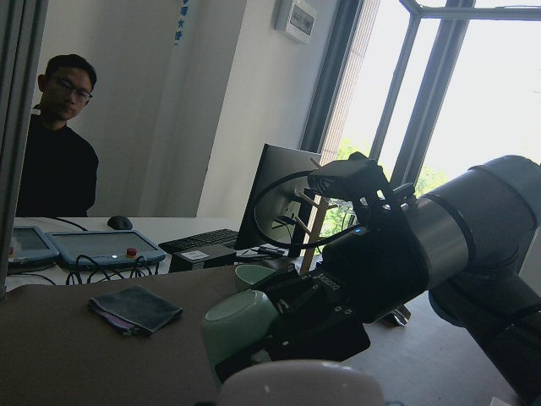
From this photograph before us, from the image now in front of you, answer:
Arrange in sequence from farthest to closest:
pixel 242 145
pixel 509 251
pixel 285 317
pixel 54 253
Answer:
pixel 242 145 > pixel 54 253 > pixel 509 251 > pixel 285 317

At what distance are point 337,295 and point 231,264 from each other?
1.02m

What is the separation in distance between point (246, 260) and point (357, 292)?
1.04 m

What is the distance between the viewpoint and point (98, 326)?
0.65 m

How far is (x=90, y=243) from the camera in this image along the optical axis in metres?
1.19

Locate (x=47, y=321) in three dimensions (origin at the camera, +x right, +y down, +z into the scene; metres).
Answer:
(-0.355, 0.185, 0.623)

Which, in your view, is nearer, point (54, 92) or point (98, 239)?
point (98, 239)

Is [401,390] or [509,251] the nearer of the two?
[509,251]

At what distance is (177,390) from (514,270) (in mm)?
452

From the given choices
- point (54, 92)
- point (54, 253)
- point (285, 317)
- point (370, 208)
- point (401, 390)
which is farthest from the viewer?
point (54, 92)

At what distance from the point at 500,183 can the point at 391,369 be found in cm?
52.7

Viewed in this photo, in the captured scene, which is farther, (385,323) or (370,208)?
(385,323)

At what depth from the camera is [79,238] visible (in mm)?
1200

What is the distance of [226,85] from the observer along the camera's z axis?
2.50 metres

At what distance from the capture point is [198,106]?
2.63 metres

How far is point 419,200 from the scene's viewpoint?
370 mm

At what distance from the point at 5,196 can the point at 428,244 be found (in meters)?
0.61

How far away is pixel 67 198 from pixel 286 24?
1.80 m

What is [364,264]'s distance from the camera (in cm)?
33.5

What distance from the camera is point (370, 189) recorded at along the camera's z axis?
1.073 feet

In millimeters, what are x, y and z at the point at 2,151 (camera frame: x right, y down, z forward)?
(-400, -80, 584)

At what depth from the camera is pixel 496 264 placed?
1.220 feet

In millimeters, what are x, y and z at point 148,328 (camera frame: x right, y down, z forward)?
(-208, 210, 669)
